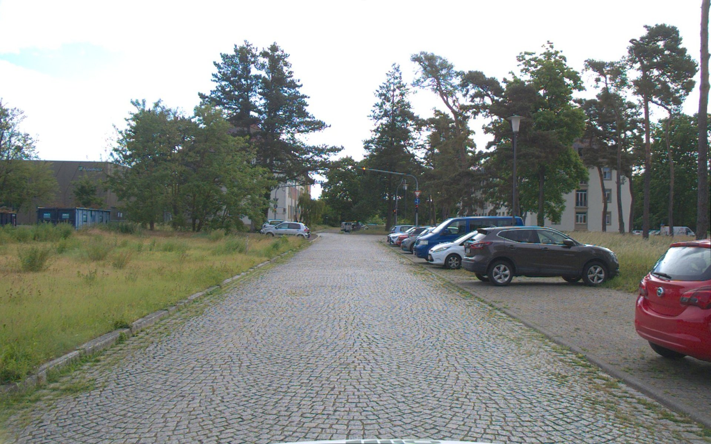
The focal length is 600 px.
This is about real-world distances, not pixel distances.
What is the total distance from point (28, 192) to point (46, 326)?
74.7 metres

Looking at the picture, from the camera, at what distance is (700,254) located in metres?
7.15

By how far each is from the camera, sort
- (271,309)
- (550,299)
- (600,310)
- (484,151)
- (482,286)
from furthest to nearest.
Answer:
(484,151) → (482,286) → (550,299) → (600,310) → (271,309)

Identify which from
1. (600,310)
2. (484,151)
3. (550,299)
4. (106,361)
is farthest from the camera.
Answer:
(484,151)

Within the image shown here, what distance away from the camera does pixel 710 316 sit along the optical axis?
6.18m

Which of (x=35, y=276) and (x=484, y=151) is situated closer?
(x=35, y=276)

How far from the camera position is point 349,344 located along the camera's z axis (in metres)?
7.51

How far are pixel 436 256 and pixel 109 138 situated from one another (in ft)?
109

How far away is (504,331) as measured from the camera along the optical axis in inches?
359

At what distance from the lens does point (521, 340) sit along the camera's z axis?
8.43 meters

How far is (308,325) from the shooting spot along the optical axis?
908 cm

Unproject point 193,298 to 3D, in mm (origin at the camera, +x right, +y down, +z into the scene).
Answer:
(-3374, 1532, 12019)

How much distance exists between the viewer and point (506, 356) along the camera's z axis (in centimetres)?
729

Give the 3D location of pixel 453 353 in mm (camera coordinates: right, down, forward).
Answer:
(1086, 1531, 7081)

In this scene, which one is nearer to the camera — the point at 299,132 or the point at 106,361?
the point at 106,361

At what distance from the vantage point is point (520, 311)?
11294 mm

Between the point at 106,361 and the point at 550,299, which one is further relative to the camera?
the point at 550,299

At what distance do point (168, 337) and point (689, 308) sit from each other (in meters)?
6.48

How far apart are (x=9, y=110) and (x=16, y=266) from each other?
63281mm

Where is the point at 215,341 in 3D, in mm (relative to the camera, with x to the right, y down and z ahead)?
(-1907, 1533, 7819)

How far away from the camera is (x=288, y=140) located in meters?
70.1

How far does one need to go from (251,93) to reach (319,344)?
6124 cm

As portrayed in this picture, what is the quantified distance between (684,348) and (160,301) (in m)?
8.03
